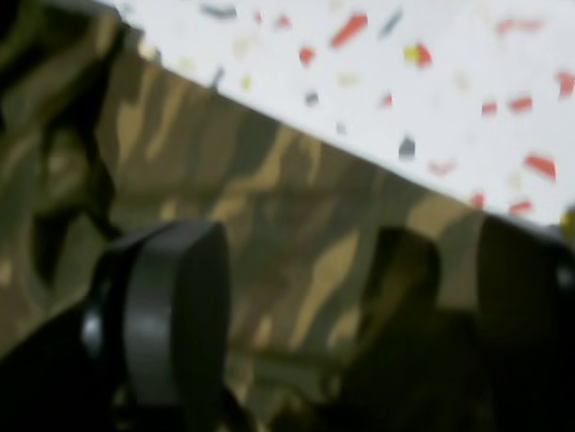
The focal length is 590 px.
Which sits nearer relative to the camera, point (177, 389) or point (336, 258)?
point (177, 389)

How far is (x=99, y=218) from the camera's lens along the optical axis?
0.863 feet

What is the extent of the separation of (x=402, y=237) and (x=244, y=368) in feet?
0.27

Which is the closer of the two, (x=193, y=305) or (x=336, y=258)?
(x=193, y=305)

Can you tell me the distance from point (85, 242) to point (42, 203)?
24 mm

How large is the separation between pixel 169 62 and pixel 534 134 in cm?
16.3

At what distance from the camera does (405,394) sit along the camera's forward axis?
0.690ft

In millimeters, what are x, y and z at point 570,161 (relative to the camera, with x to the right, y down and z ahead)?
(113, -22, 228)

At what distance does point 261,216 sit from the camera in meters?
0.25

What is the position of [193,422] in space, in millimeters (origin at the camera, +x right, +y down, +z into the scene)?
(-14, 32, 90)

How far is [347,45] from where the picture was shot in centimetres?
26.2

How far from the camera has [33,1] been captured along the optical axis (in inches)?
11.15

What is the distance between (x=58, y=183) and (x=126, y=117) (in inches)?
1.63

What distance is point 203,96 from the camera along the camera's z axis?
0.27 metres

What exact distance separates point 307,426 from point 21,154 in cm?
17.0

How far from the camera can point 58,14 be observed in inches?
11.51

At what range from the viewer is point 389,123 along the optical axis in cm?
25.0

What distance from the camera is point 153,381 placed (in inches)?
3.28

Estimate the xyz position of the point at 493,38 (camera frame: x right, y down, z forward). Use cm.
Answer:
(8.6, -7.4, 24.7)

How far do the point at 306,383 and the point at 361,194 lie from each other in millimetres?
79
